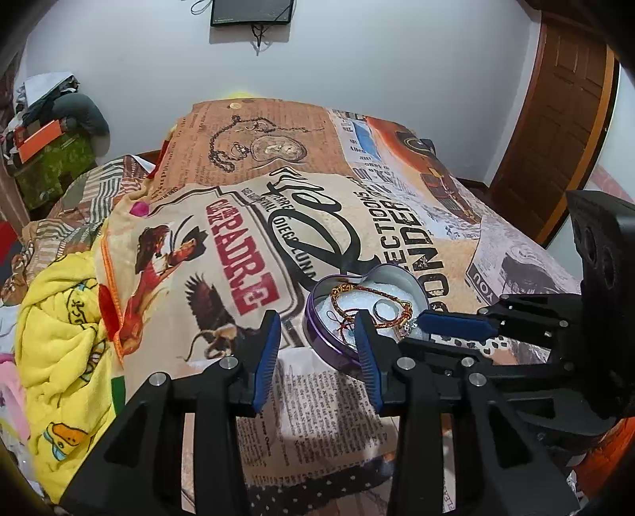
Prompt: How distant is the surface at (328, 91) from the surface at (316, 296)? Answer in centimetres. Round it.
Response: 138 cm

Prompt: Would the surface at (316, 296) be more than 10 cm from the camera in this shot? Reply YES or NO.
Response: YES

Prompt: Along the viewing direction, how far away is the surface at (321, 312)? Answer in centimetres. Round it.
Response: 18 cm

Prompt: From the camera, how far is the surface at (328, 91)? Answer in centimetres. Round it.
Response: 116 cm

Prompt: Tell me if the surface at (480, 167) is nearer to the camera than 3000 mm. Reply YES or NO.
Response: YES

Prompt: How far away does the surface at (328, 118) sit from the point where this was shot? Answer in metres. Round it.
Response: 0.63 m

